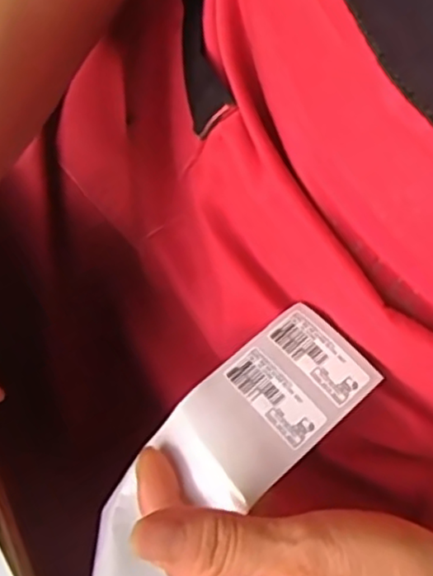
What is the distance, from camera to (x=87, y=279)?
0.395m

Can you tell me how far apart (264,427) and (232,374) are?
2.6cm

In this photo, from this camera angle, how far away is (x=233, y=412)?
10.62 inches

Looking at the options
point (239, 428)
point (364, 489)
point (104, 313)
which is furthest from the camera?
point (104, 313)

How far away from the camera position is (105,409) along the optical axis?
0.403 meters

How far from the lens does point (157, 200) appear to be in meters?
0.335

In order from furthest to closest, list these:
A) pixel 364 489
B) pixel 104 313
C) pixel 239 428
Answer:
pixel 104 313
pixel 364 489
pixel 239 428

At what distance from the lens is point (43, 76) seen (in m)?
0.277

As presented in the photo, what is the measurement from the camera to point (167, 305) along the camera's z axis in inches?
13.74

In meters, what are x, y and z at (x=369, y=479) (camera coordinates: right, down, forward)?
(0.070, 0.087, 0.301)

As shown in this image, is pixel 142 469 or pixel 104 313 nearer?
pixel 142 469

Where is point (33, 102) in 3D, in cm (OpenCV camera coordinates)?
(-8.0, -8.2, 27.2)

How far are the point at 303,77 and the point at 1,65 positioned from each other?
12.2 cm

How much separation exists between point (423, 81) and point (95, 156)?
228mm

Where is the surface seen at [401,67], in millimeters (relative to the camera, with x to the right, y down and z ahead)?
(55, -66, 183)

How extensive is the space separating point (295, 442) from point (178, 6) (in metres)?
0.246

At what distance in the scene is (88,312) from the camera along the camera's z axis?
40.0cm

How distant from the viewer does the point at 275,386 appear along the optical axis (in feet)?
0.892

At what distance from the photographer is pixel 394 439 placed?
0.980 feet

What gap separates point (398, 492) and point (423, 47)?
0.205 meters

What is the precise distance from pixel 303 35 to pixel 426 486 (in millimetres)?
207

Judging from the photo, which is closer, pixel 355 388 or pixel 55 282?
pixel 355 388
